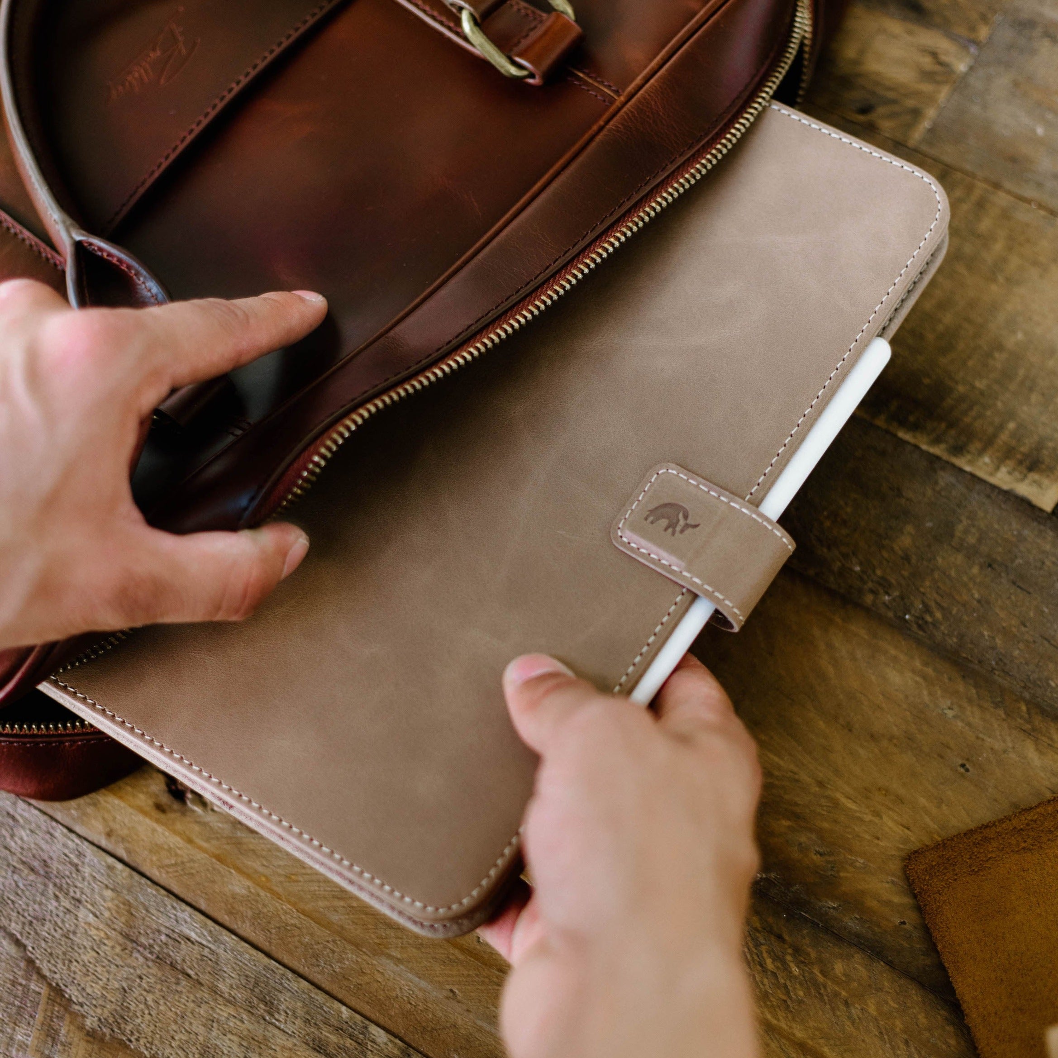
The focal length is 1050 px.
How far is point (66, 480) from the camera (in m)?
0.238
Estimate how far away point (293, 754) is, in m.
0.278
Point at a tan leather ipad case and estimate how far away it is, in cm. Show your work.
Position in the image: (529, 525)
Opposite edges: (231, 811), (903, 163)
Apparent size = sqrt((903 - 231)^2 + (811 - 163)^2) = 934 px
Actual size ≈ 25.3 cm
Distance = focal length * actual size / apparent size = 1050 * 25.3 / 934 = 28.4 cm
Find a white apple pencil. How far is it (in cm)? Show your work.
Position in the image: (774, 502)
Opposite edges: (638, 699), (886, 341)
Apparent size = sqrt((886 - 638)^2 + (699 - 341)^2) = 436 px
Actual size ≈ 11.9 cm
Distance = focal length * actual size / apparent size = 1050 * 11.9 / 436 = 28.7 cm
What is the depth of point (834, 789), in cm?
35.1
